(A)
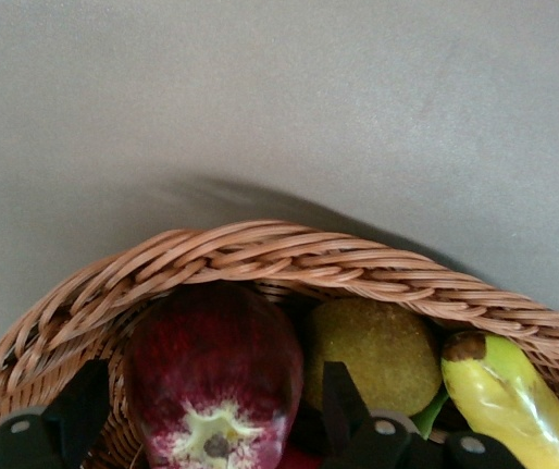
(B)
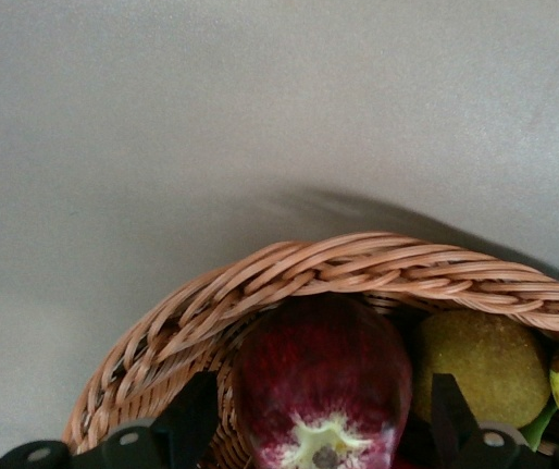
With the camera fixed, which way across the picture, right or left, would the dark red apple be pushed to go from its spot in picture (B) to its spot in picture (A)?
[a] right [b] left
b
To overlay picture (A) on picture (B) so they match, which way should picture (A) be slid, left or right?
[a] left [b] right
b
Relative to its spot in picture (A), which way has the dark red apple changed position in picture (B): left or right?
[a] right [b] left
a
